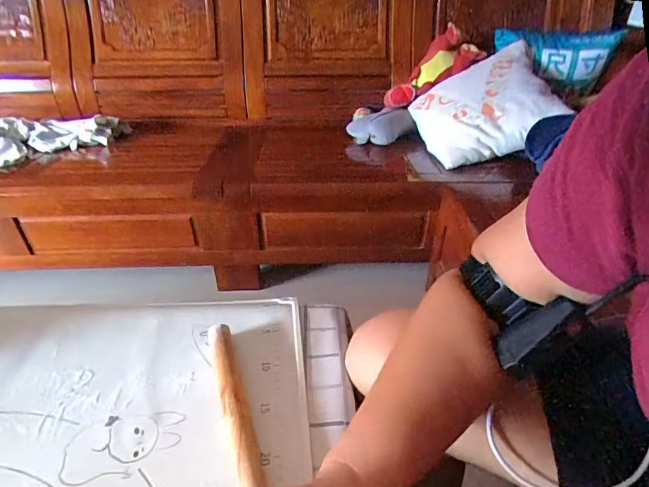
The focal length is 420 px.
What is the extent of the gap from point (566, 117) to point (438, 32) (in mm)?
516

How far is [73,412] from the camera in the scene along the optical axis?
0.40m

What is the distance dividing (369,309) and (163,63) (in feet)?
3.60

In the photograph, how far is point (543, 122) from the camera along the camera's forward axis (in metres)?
1.08

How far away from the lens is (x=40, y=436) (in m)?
0.38

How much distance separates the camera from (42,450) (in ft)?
1.22

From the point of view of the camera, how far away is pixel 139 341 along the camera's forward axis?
0.48m

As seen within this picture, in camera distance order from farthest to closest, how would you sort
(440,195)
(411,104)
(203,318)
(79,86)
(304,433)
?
1. (79,86)
2. (411,104)
3. (440,195)
4. (203,318)
5. (304,433)

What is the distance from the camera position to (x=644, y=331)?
27.2 centimetres

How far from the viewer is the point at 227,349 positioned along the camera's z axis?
442 mm

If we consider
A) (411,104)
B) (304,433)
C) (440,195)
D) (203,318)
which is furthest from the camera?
(411,104)

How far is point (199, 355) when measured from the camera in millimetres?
459

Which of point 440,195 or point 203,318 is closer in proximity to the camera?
point 203,318

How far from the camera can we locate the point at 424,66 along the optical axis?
132.5 centimetres

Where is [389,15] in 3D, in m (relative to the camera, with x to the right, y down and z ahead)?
(0.206, -0.724, 1.317)

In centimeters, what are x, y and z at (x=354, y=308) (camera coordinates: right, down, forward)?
(9.6, 20.9, 133.7)

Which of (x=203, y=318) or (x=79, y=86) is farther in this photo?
(x=79, y=86)

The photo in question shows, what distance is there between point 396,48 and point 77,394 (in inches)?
52.35

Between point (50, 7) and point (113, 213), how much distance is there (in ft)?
2.85

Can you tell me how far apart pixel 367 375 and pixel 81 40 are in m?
1.62

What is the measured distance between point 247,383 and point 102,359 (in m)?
0.17

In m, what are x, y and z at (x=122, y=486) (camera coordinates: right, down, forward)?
(-0.169, 0.204, 0.348)

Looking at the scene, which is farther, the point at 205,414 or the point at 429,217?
the point at 429,217
